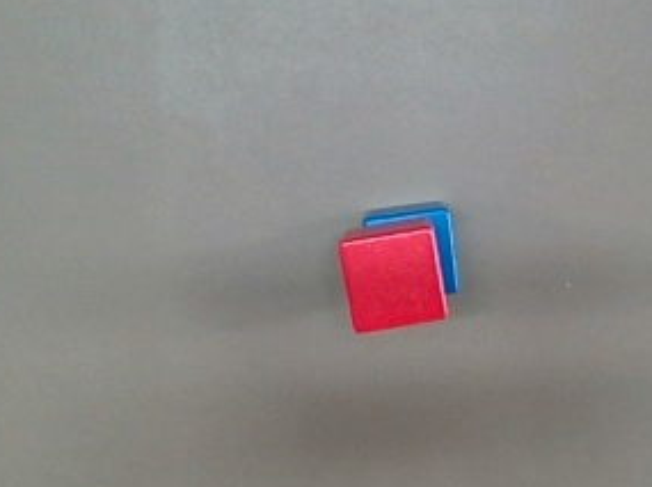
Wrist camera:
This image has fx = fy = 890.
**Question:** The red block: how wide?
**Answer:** 4.8 cm

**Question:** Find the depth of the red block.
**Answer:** 45.0 cm

